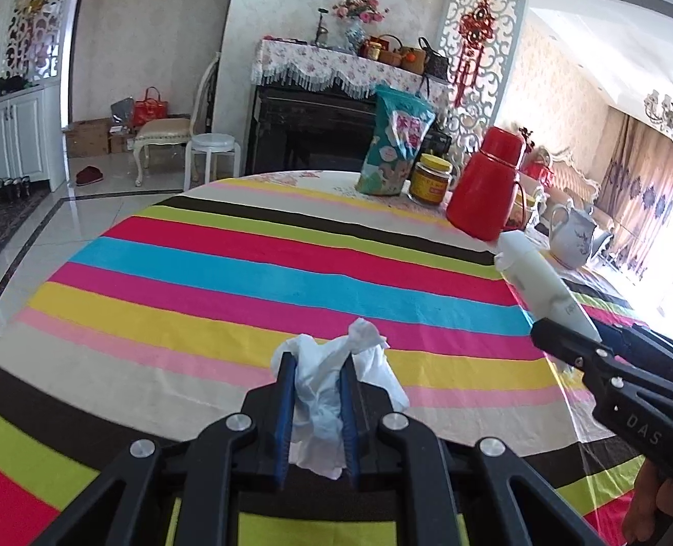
### Relative to the camera, is the surface at (179, 107) nearer than the surface at (400, 446)? Answer in JSON.
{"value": false}

### Relative to the camera, is the surface at (418, 39) nearer than the surface at (207, 247)? Answer in JSON.
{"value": false}

### Can you tell if the striped tablecloth at (216, 276) is more than 10 cm away from the camera? Answer in JSON.
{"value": true}

### What's the distance to the surface at (113, 418) from the camera position, in cm? Answer in JSON.
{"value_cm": 17.9}

### is the surface at (192, 58) nearer to camera compared to the surface at (338, 180)
Answer in JSON.
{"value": false}

### Now find how far the surface at (418, 39) is from the striped tablecloth at (216, 276). Answer in cm. Answer in JSON.
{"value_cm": 279.0}

### How far apart are the surface at (338, 180) and the surface at (113, 418) in real space, point to point, in cm? Answer in JSON.
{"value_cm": 64.0}

